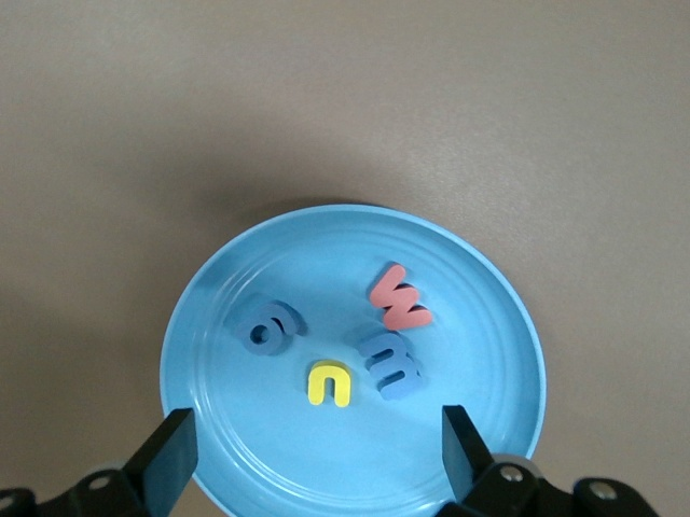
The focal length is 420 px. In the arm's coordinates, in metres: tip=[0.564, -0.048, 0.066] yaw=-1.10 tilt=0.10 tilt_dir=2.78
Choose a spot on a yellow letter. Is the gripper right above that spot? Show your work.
Yellow letter: pixel (325, 371)
Going straight down, the gripper lands at: (335, 348)
Offset right in the picture ≈ -0.005 m
Offset up in the picture ≈ -0.011 m
Picture right, in the arm's axes = (cos(yaw), sin(yaw)) = (cos(-1.10), sin(-1.10)) = (0.454, -0.891)
Picture up, in the arm's axes = (-sin(yaw), cos(yaw)) = (0.891, 0.454)
Move = offset right * picture right + offset up * picture up = -0.005 * (0.454, -0.891) + (-0.011) * (0.891, 0.454) = (-0.012, -0.001) m
New position = tip + move = (0.564, -0.048) + (-0.012, -0.001) = (0.552, -0.049) m
Length of the move = sqrt((-0.012)^2 + (-0.001)^2) = 0.012 m
Lined up (within 0.02 m)? 0.012 < 0.02, so yes
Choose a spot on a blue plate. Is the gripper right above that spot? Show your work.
Blue plate: pixel (278, 455)
Going straight down, the gripper lands at: (335, 348)
Offset right in the picture ≈ -0.034 m
Offset up in the picture ≈ -0.065 m
Picture right, in the arm's axes = (cos(yaw), sin(yaw)) = (cos(-1.10), sin(-1.10)) = (0.454, -0.891)
Picture up, in the arm's axes = (-sin(yaw), cos(yaw)) = (0.891, 0.454)
Move = offset right * picture right + offset up * picture up = -0.034 * (0.454, -0.891) + (-0.065) * (0.891, 0.454) = (-0.073, 0.001) m
New position = tip + move = (0.564, -0.048) + (-0.073, 0.001) = (0.491, -0.047) m
Length of the move = sqrt((-0.073)^2 + 0.001^2) = 0.073 m
Lined up (within 0.02 m)? 0.073 >= 0.02, so no
